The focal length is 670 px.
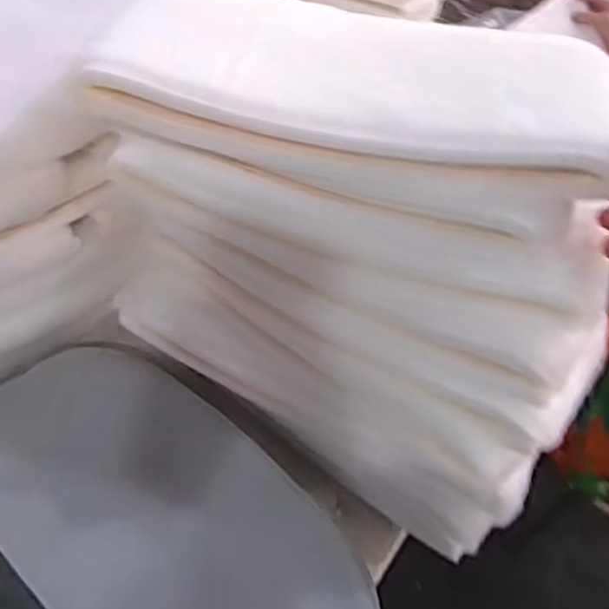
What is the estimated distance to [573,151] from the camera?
509 millimetres

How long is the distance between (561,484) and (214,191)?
3.977ft

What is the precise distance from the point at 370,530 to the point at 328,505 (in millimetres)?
60

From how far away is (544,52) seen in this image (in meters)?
0.585

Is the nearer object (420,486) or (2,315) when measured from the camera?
(420,486)

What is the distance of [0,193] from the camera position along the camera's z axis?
65.0 cm

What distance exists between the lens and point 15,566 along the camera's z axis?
66.4 cm

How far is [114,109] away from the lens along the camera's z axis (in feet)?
1.806

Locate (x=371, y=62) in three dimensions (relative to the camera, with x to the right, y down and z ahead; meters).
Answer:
(0.057, -0.211, 0.567)

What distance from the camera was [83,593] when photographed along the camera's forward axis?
661 millimetres

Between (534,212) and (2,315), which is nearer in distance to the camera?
(534,212)

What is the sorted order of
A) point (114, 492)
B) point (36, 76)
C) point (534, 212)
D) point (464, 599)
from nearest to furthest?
point (534, 212) → point (36, 76) → point (114, 492) → point (464, 599)

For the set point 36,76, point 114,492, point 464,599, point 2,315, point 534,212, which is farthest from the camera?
point 464,599

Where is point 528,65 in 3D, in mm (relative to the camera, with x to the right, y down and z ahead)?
(187, -204, 566)

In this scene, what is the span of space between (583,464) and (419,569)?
0.427m

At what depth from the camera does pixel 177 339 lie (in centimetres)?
77.0

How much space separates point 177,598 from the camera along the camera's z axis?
2.222ft

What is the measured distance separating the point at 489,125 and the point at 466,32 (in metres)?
0.148

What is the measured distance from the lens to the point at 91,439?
733 millimetres

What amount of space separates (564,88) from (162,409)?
51.9 cm

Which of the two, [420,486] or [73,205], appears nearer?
[420,486]

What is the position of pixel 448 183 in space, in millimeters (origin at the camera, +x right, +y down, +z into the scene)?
(110, -97, 527)

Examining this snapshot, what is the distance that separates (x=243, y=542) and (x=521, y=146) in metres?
0.469
